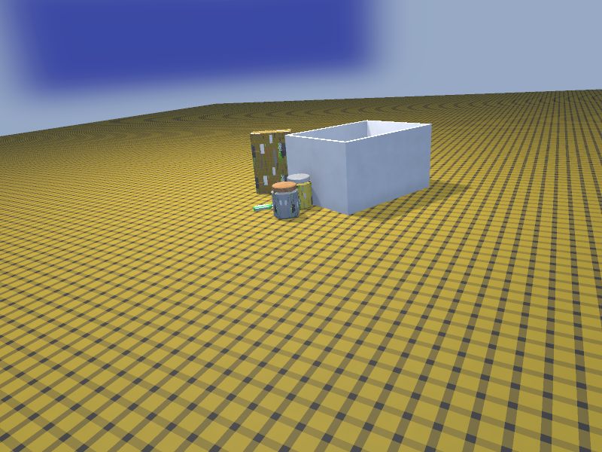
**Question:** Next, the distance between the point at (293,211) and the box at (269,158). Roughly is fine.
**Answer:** 0.3 m.

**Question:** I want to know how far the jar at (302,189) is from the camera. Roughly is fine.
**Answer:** 1.3 m.

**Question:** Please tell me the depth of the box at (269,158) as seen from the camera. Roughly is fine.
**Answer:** 1.5 m.

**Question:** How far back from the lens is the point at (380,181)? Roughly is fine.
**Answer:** 1.3 m.

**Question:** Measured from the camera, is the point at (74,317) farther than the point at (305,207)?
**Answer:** No.

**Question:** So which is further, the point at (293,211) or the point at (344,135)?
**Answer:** The point at (344,135).

